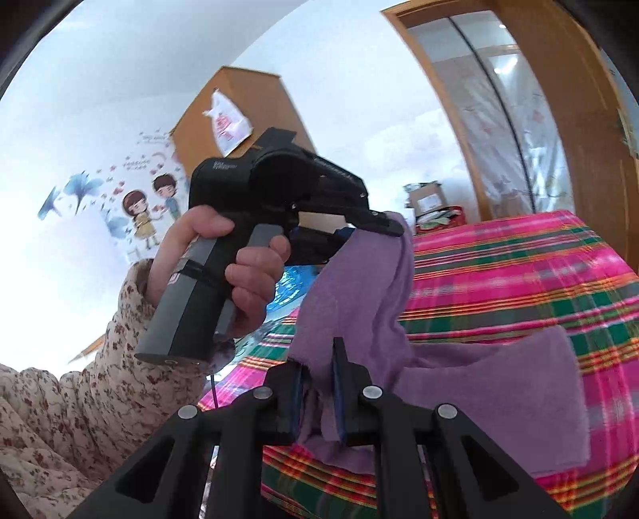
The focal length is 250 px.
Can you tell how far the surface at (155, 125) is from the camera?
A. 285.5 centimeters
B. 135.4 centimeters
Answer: B.
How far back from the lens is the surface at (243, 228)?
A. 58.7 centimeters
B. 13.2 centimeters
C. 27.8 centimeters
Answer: B.
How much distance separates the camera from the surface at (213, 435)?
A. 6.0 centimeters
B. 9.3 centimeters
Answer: A.
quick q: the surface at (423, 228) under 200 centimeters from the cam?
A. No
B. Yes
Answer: B.
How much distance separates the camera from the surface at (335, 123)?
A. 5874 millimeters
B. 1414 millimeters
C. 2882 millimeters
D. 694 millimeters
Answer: B.
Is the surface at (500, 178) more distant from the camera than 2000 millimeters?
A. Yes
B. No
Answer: B.
